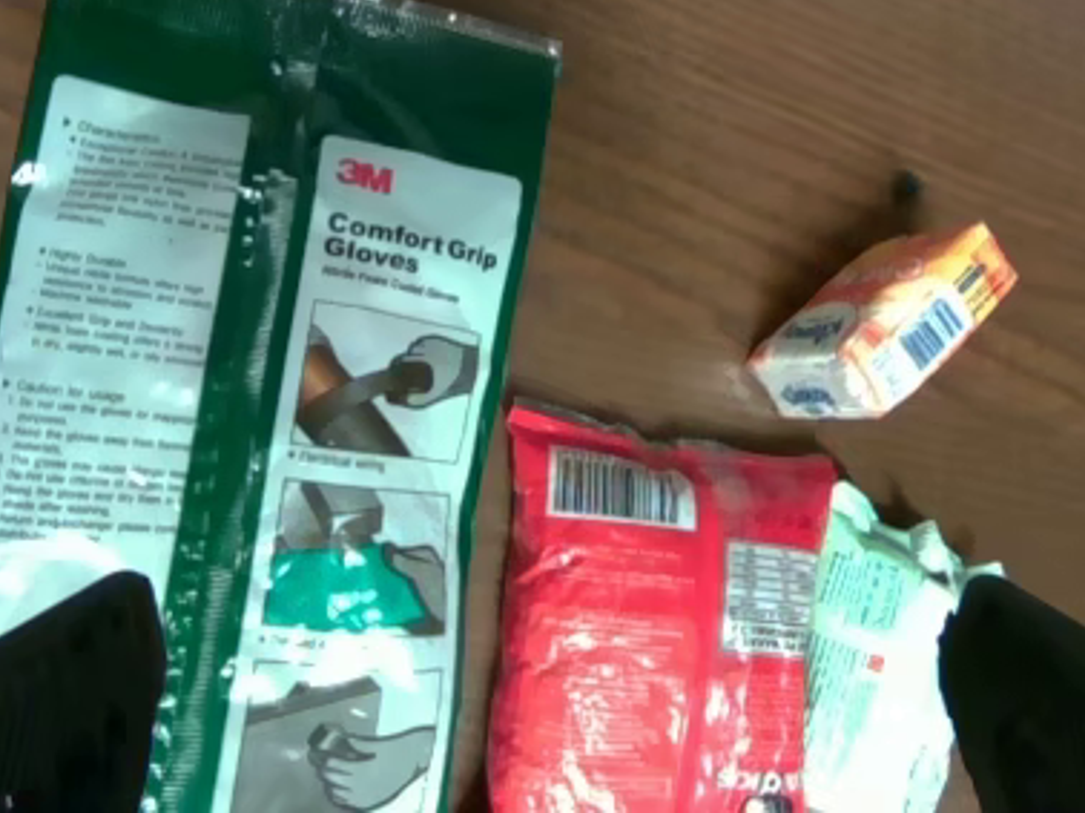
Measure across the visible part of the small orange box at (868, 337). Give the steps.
Real span ≈ 8.6 cm
Edge pixels: (785, 414), (986, 230)
Span in pixels = √((986 − 785)² + (414 − 230)²) = 273 px
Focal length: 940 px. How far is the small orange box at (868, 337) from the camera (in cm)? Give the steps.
Depth = focal length × real span ÷ span in pixels = 940 × 8.6 ÷ 273 = 29.6 cm
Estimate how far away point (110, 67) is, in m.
0.242
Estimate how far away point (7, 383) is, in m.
0.230
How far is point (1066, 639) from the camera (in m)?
0.076
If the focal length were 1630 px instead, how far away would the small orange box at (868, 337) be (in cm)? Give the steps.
Depth = focal length × real span ÷ span in pixels = 1630 × 8.6 ÷ 273 = 51.3 cm
